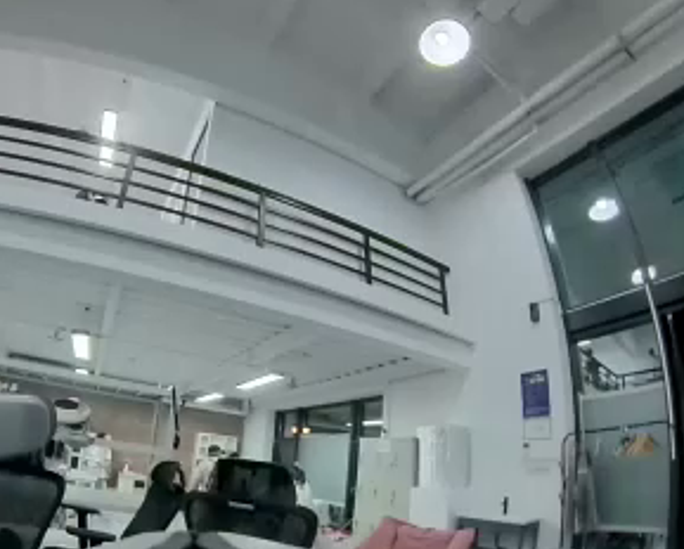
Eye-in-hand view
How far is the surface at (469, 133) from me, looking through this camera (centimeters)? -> It's about 571.1 cm away.
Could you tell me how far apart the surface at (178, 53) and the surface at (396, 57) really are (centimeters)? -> Approximately 292.8 cm.
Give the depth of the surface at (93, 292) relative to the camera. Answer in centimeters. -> Depth: 318.9 cm.
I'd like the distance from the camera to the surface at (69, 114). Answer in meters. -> 5.129 m or so.
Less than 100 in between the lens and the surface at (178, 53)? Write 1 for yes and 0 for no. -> 0
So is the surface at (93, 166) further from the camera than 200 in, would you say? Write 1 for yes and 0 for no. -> 0
